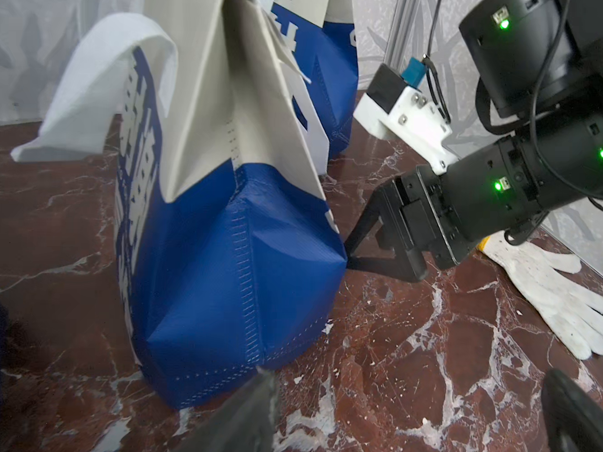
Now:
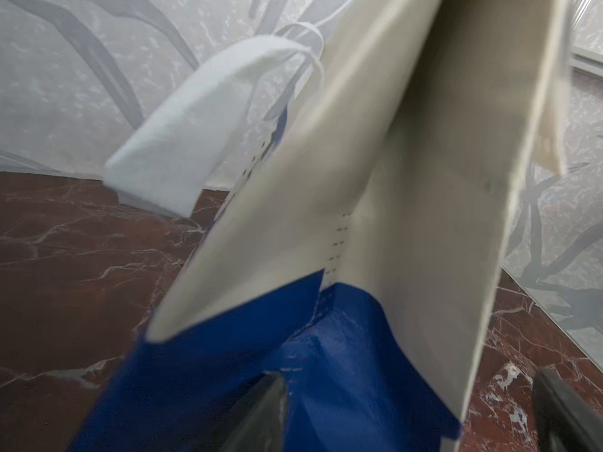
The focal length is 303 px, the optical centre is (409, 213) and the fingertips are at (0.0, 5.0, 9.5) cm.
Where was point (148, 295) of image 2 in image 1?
[97, 211]
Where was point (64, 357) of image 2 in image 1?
[51, 261]
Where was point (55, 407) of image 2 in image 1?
[63, 288]
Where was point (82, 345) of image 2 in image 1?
[61, 251]
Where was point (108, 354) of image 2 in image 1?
[86, 253]
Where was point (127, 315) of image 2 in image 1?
[86, 227]
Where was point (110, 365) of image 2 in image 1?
[92, 259]
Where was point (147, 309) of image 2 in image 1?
[102, 219]
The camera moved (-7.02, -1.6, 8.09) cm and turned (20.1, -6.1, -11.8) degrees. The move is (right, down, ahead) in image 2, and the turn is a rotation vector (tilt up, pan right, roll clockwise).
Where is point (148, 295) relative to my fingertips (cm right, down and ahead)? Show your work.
Match in image 1: (97, 211)
Lens distortion: small, but non-square pixels can throw off triangulation
Depth by eye ≈ 25.0 cm
Right of the camera ≈ -21.6 cm
Down from the camera ≈ 6.4 cm
Offset = (right, down, depth) - fingertips = (-21.6, 6.4, 25.0) - (0.0, 5.0, 9.5) = (-21.6, 1.4, 15.5) cm
Between the fingers? no
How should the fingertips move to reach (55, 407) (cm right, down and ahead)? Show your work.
Match in image 1: (63, 288)
Lens distortion: small
With the camera's turn undone = (63, 288) rotated by (-20.1, 6.1, 11.8) degrees = (80, 324)
Shift in y = 324 - 407 = -83 px
Pixels from centre = 324 - 213 = 111 px
Depth = (focal length × move down - pixels from centre × move ahead) / shift = (303 × (-1.6) - 111 × 8.09) / (-83) = (-484.8 - 897.99) / (-83) = -1382.79 / (-83) = 16.7 cm
Right of the camera ≈ -19.6 cm
Down from the camera ≈ 10.1 cm
Offset = (right, down, depth) - fingertips = (-19.6, 10.1, 16.7) - (0.0, 5.0, 9.5) = (-19.6, 5.1, 7.2) cm
Between the fingers? no
